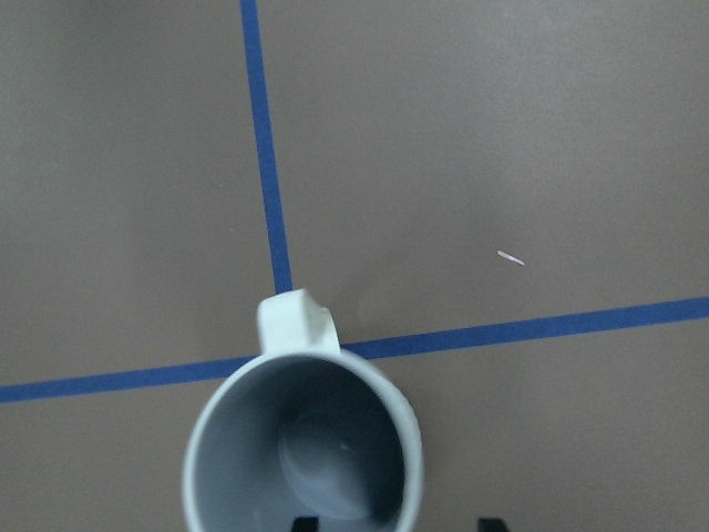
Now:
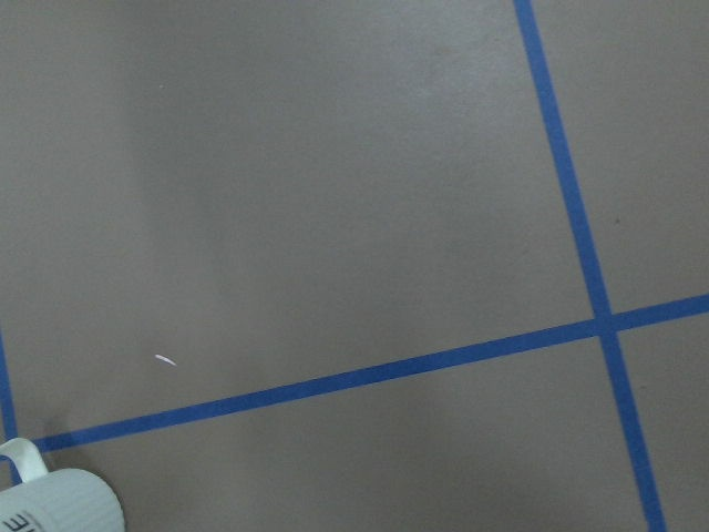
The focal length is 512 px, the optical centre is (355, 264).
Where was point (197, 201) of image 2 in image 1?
[558, 67]
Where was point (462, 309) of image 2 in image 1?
out of view
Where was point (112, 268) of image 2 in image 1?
[437, 143]
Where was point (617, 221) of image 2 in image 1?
out of view
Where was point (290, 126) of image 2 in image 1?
out of view
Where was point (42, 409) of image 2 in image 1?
[332, 309]
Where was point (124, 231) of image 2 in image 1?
[456, 98]
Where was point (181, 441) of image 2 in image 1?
[522, 362]
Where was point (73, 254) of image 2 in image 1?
[385, 123]
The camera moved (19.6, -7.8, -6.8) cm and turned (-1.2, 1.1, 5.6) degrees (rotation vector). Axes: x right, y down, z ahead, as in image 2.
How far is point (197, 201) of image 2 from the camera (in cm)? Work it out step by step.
Match in image 1: (558, 67)
Lens distortion: small
Without the rotation = (558, 67) rotated by (1.2, -1.1, -5.6) degrees = (528, 38)
Shift in x = 528 - 197 = 331 px
Pixels from centre = 528 - 355 = 173 px
Depth = (focal length * move right - pixels from centre * move ahead) / shift = (512 * 19.6 - 173 * (-6.8)) / 331 = (10035.2 - (-1176.4)) / 331 = 11211.6 / 331 = 33.9 cm
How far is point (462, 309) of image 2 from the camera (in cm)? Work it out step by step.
Match in image 1: out of view, so can't triangulate
Estimated depth ~ 30.9 cm
